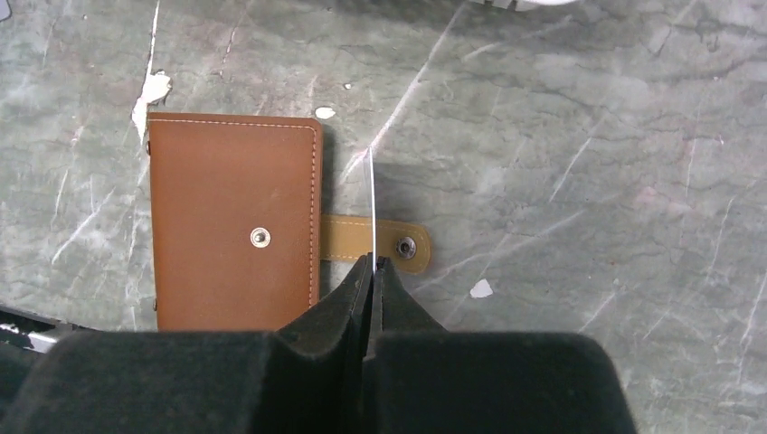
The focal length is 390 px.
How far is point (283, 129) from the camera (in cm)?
16.7
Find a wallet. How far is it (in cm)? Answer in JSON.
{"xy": [241, 230], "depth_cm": 17.3}
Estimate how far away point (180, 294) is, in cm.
18.0
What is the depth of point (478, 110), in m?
0.17
